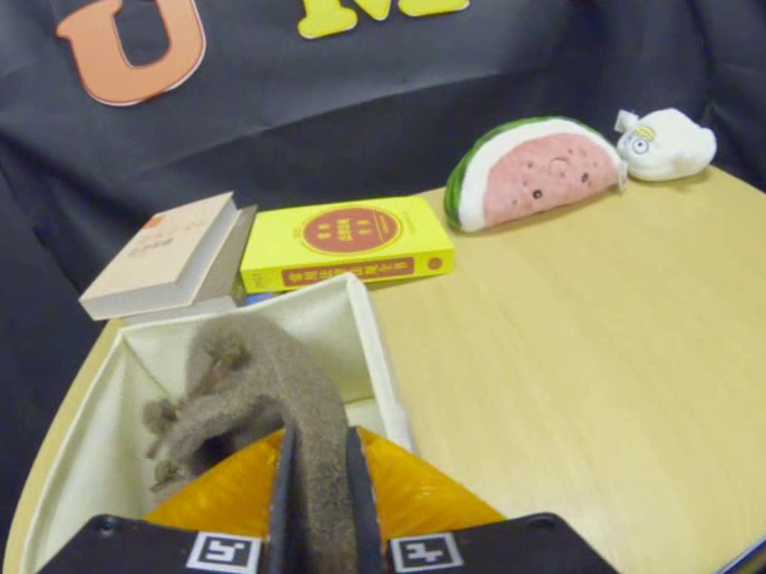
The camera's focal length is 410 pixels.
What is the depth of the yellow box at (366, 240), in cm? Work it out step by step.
Actual size ≈ 27.2 cm
Edges: (244, 253), (448, 232)
Apparent size = sqrt((448 - 244)^2 + (253 - 232)^2) = 205 px
Depth = focal length * actual size / apparent size = 410 * 27.2 / 205 = 54.4 cm
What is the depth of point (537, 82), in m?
0.733
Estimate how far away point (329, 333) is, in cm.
27.2
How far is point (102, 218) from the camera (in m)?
0.846
